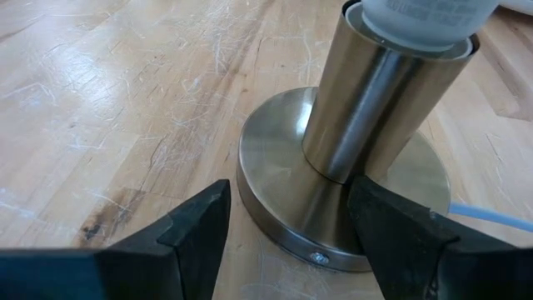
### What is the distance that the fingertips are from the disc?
0.3 centimeters

